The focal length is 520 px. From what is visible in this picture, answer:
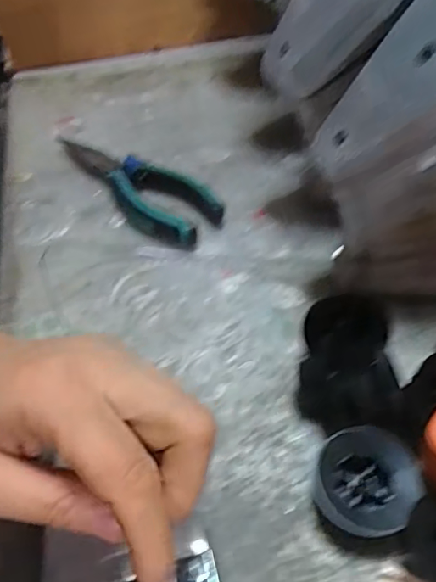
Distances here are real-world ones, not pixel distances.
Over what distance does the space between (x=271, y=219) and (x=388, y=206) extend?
0.113 meters

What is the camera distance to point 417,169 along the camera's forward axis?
25.9 cm

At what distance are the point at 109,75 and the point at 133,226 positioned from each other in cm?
21.6

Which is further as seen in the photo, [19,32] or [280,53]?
[19,32]

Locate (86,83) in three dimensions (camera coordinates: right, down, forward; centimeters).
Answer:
(-12.4, -19.5, 49.2)

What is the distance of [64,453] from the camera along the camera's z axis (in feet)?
0.509

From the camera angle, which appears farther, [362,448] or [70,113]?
[70,113]

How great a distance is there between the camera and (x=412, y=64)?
0.251 metres

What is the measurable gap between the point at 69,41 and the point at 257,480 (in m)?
0.462

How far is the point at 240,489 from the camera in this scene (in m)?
0.263

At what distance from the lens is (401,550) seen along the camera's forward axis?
0.795 feet

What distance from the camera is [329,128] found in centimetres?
27.9

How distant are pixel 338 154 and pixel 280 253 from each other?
101 millimetres

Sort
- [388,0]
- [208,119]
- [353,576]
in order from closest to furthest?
1. [353,576]
2. [388,0]
3. [208,119]

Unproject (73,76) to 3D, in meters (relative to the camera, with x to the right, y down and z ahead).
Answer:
(-0.139, -0.204, 0.498)

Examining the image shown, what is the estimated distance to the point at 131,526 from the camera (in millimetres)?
159

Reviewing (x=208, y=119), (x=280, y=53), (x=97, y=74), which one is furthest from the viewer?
(x=97, y=74)

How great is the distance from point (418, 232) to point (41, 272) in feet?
0.796

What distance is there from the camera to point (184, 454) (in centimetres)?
17.1

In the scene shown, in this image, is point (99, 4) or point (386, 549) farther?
point (99, 4)

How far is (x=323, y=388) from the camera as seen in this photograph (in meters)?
0.288

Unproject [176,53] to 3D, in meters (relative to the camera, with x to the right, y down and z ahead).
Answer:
(-0.041, -0.234, 0.518)

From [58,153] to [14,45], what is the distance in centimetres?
20.1
